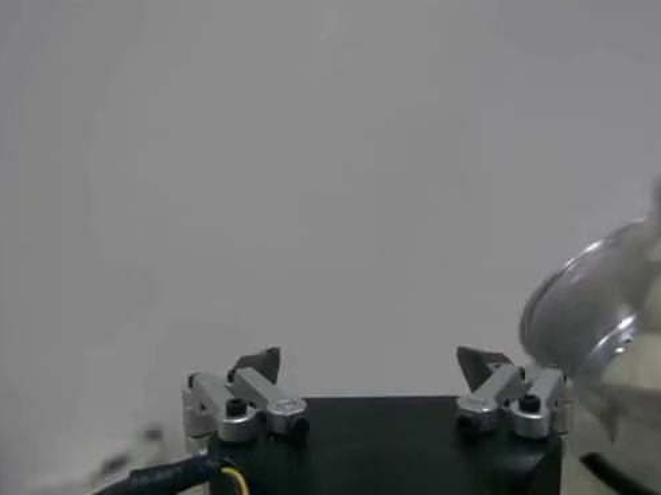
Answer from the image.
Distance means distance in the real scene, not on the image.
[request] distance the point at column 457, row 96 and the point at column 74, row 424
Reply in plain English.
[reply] Straight-line distance, the point at column 457, row 96 to the point at column 74, row 424: 69.7 centimetres.
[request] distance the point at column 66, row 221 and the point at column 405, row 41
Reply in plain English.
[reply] Straight-line distance, the point at column 66, row 221 to the point at column 405, row 41: 51.6 centimetres.
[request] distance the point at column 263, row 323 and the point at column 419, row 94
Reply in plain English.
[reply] Straight-line distance, the point at column 263, row 323 to the point at column 419, row 94: 37.0 centimetres.
